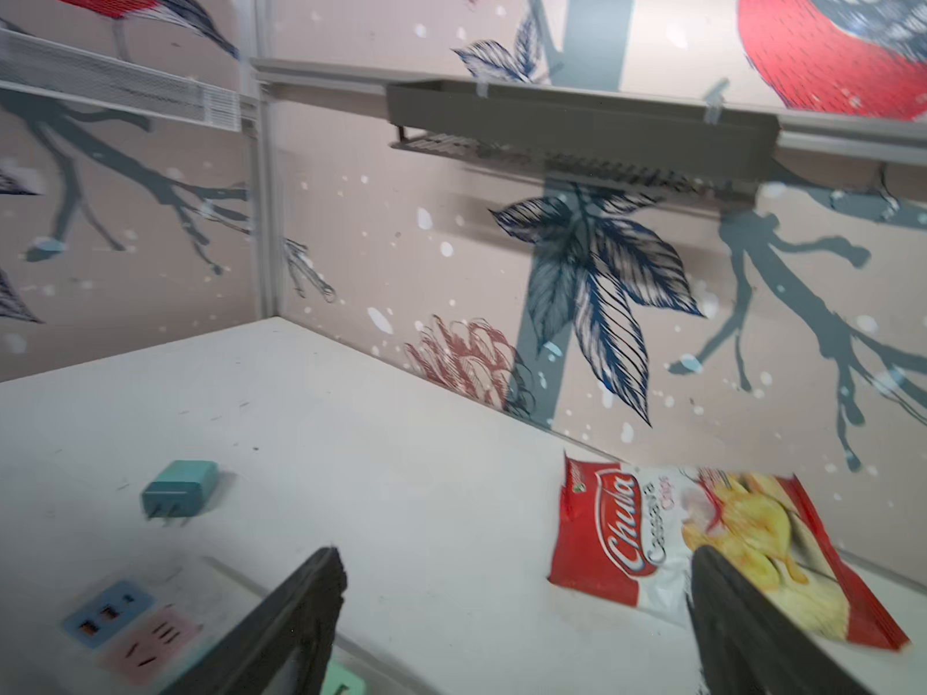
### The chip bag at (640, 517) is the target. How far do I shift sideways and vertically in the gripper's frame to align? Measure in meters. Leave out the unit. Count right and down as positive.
[+0.136, +0.259]

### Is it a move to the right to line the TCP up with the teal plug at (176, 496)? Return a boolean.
false

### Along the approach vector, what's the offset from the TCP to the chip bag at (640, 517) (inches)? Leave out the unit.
9.1

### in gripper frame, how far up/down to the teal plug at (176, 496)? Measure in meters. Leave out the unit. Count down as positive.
+0.187

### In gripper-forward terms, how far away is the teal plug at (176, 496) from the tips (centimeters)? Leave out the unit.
19.6

